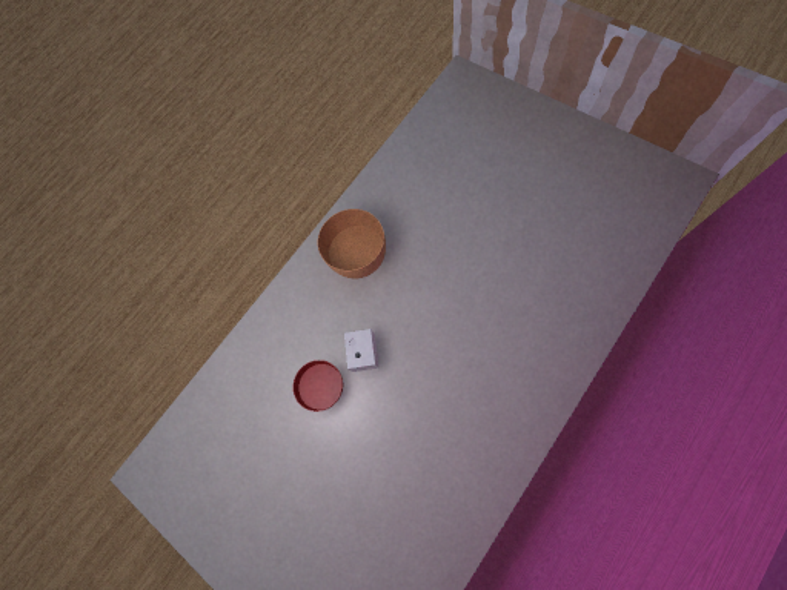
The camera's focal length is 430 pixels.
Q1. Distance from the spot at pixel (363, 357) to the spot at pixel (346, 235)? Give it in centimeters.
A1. 32.9

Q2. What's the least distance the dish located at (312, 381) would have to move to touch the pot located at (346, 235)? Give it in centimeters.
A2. 20.5

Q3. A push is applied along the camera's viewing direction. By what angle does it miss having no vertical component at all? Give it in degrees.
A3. 71

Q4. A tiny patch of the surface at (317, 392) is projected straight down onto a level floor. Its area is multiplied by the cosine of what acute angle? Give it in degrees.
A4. 0

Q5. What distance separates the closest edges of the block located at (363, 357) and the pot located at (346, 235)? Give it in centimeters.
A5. 13.7

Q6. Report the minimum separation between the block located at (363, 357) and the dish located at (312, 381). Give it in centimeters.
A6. 2.3

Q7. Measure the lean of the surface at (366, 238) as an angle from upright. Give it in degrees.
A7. 90

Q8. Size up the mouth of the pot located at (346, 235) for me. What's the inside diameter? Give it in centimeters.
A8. 15.6

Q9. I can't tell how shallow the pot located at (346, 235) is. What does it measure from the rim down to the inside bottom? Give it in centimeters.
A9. 7.1

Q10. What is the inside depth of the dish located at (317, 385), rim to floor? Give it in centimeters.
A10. 2.5

